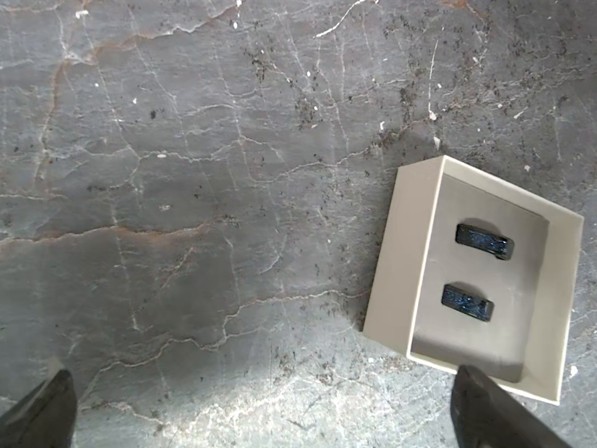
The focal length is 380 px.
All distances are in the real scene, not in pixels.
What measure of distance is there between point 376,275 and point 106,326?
11.0 centimetres

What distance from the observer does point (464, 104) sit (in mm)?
194

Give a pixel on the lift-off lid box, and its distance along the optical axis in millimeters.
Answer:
(399, 267), 163 millimeters

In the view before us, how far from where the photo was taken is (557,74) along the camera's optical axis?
21.7 cm

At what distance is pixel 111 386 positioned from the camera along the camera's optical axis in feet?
0.450

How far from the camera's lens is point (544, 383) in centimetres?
19.7

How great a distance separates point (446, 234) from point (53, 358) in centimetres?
16.9

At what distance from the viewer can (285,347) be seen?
16.0 centimetres

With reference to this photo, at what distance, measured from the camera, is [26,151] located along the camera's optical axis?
0.416ft

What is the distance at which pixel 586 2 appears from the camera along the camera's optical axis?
0.227 meters

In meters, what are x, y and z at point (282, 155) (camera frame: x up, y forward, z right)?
(0.028, 0.160, -0.008)

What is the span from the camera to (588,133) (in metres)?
0.223

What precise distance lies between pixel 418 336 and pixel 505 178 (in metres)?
0.087

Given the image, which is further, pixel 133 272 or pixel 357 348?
pixel 357 348

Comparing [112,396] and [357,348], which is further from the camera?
[357,348]

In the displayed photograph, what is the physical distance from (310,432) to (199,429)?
0.045 m

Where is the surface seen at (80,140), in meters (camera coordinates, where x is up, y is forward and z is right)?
(0.029, 0.133, -0.081)

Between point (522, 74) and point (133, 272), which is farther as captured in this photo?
point (522, 74)
